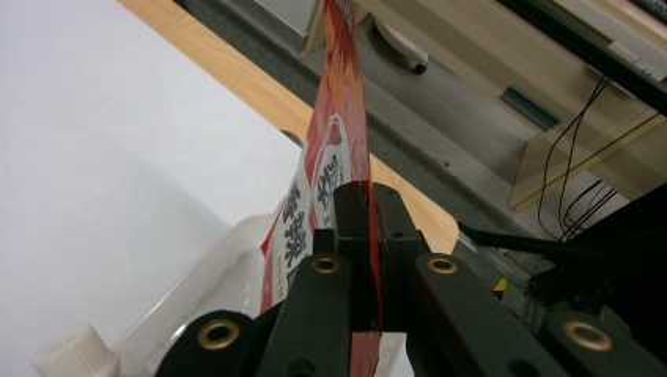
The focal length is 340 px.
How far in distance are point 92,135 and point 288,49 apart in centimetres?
135.3

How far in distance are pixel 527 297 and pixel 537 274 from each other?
0.119 m

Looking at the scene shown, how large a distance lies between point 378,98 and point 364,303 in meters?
1.558

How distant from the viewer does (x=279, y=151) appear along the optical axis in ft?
1.291

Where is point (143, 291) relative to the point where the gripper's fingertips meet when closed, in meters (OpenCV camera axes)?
(-0.158, 0.075, 0.155)

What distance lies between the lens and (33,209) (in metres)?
0.272

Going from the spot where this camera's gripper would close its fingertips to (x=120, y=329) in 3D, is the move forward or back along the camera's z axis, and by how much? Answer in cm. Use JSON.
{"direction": "forward", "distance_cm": 13.7}

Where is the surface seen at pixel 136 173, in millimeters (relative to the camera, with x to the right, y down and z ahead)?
(-184, -14, 319)

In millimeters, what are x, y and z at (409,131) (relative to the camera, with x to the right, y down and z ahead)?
(339, -251, 1505)

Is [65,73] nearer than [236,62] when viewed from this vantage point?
Yes

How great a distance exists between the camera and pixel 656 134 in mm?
1050

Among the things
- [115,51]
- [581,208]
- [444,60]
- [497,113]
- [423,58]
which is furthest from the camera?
[497,113]

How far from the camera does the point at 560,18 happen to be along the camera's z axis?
0.763m

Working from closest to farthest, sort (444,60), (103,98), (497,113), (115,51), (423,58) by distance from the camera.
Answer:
(103,98) < (115,51) < (444,60) < (423,58) < (497,113)

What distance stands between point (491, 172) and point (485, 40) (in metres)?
0.618

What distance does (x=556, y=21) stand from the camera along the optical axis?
2.489 feet

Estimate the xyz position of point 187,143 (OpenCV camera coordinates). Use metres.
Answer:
(-0.151, -0.046, 0.357)

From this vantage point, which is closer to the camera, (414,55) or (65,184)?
(65,184)

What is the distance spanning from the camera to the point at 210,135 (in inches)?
14.64

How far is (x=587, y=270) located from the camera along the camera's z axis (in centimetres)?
104.0

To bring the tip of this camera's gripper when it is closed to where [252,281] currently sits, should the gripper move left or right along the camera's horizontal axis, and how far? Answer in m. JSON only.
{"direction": "left", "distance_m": 0.080}

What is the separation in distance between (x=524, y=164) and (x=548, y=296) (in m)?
0.666

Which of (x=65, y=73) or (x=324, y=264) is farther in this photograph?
(x=65, y=73)

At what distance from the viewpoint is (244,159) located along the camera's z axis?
370mm

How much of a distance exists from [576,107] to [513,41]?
302mm

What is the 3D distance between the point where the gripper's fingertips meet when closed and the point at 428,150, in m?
1.436

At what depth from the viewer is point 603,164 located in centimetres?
117.7
